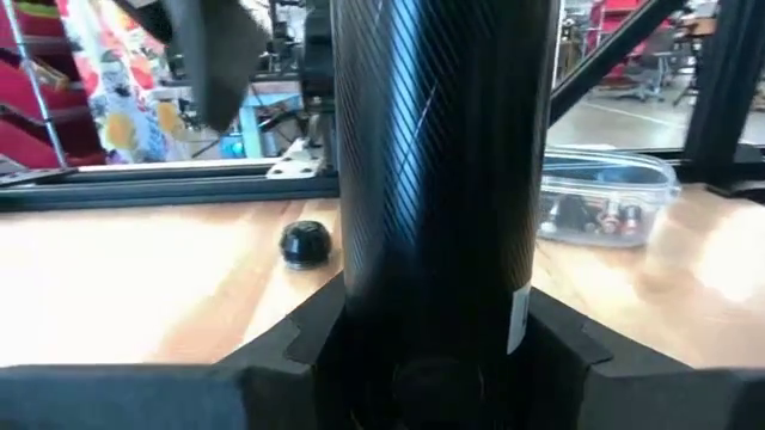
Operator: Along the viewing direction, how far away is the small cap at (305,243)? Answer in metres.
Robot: about 0.263 m
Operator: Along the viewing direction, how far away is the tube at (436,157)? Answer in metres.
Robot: about 0.059 m
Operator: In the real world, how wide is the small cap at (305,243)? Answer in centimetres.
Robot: about 3.5 cm
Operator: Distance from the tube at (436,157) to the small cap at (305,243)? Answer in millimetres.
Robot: about 215 mm
